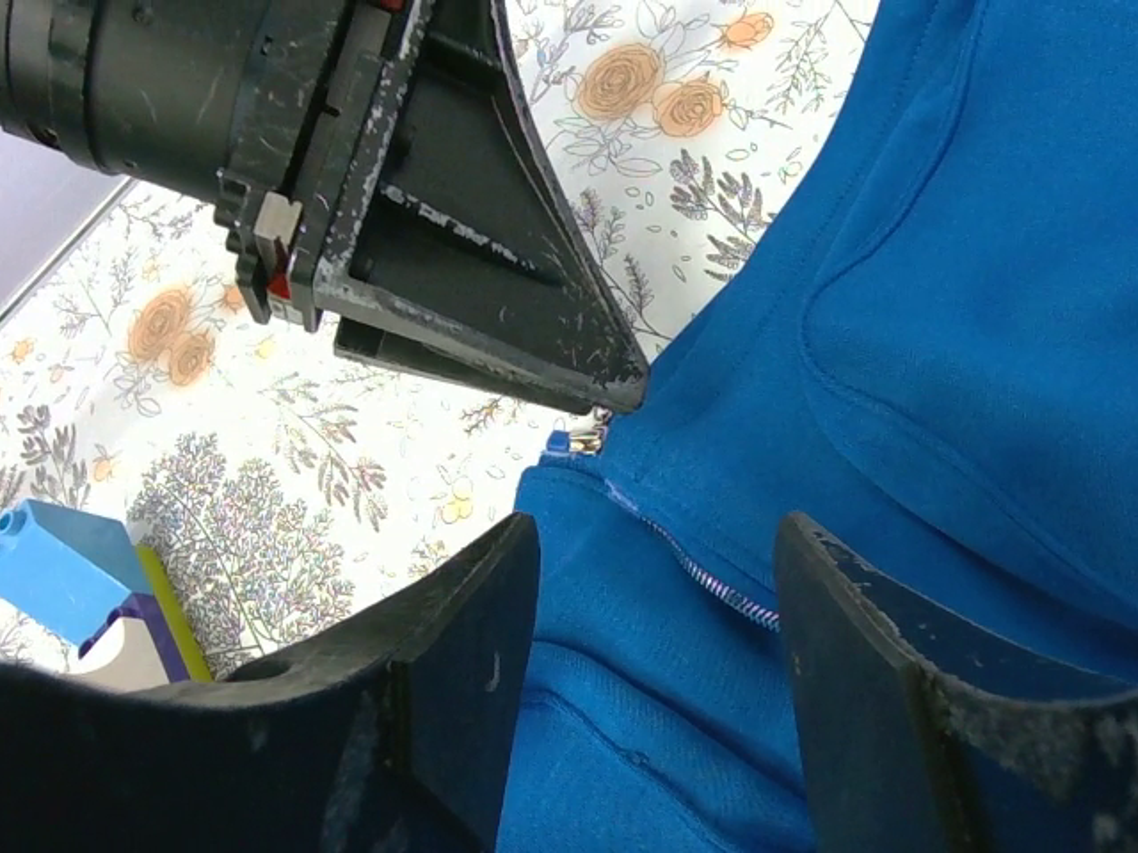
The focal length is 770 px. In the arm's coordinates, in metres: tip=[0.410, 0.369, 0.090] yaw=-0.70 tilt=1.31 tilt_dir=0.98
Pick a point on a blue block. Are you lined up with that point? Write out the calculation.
Blue block: pixel (56, 560)
Going straight down, the gripper lands at: (746, 592)
Offset right in the picture ≈ -0.267 m
Offset up in the picture ≈ 0.030 m
Picture right, in the arm's axes = (cos(yaw), sin(yaw)) = (cos(-0.70), sin(-0.70)) = (0.765, -0.644)
Picture up, in the arm's axes = (-sin(yaw), cos(yaw)) = (0.644, 0.765)
Move = offset right * picture right + offset up * picture up = -0.267 * (0.765, -0.644) + 0.030 * (0.644, 0.765) = (-0.185, 0.195) m
Target = tip + move = (0.410, 0.369) + (-0.185, 0.195) = (0.225, 0.564) m
Length of the move = sqrt((-0.185)^2 + 0.195^2) = 0.269 m
Lined up (within 0.02 m)? 0.269 >= 0.02, so no
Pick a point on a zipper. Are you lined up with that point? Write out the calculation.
Zipper: pixel (575, 443)
Going straight down, the gripper lands at: (746, 592)
Offset right in the picture ≈ -0.062 m
Offset up in the picture ≈ 0.058 m
Picture right, in the arm's axes = (cos(yaw), sin(yaw)) = (cos(-0.70), sin(-0.70)) = (0.765, -0.644)
Picture up, in the arm's axes = (-sin(yaw), cos(yaw)) = (0.644, 0.765)
Move = offset right * picture right + offset up * picture up = -0.062 * (0.765, -0.644) + 0.058 * (0.644, 0.765) = (-0.010, 0.084) m
Target = tip + move = (0.410, 0.369) + (-0.010, 0.084) = (0.400, 0.453) m
Length of the move = sqrt((-0.010)^2 + 0.084^2) = 0.085 m
Lined up (within 0.02 m)? 0.085 >= 0.02, so no
